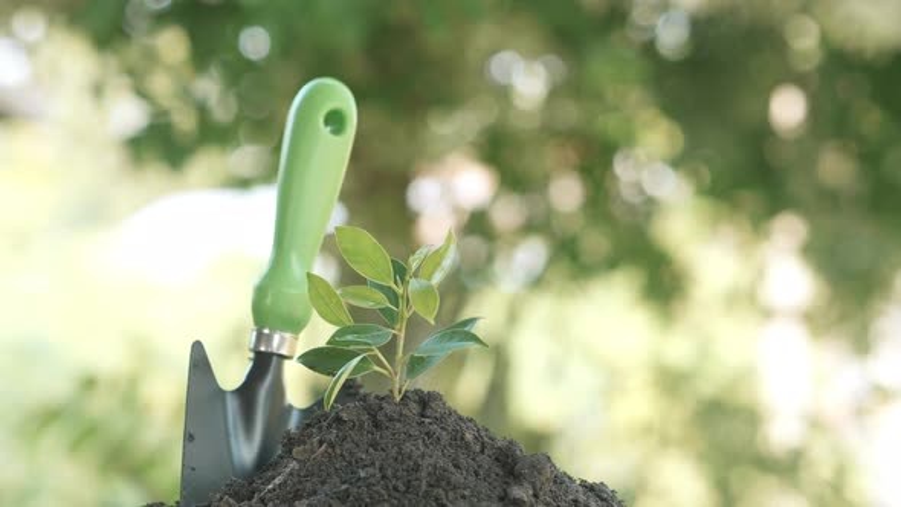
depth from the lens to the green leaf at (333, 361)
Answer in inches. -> 28.3in.
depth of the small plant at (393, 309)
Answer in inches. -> 27.8in.
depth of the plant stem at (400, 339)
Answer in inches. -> 27.3in.
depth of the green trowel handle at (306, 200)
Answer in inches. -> 31.5in.
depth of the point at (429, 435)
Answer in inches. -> 26.7in.
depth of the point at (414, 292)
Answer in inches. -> 26.5in.
